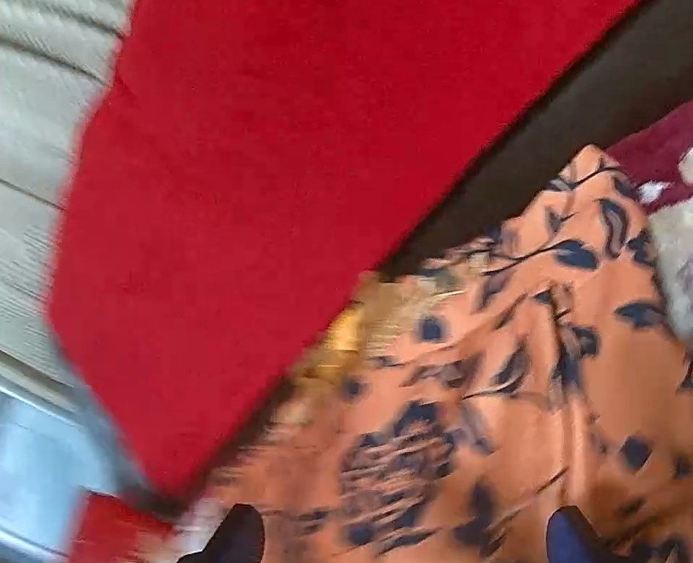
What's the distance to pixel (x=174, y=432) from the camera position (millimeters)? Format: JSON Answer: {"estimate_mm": 666}
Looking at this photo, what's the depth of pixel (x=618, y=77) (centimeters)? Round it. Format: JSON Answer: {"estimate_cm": 25}
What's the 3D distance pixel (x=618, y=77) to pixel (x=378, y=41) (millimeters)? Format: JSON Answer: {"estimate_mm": 189}
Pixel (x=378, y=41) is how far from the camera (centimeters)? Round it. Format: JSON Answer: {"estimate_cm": 34}
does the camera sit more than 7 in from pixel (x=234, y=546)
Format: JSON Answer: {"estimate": false}
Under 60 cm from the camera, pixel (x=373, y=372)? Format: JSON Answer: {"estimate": true}
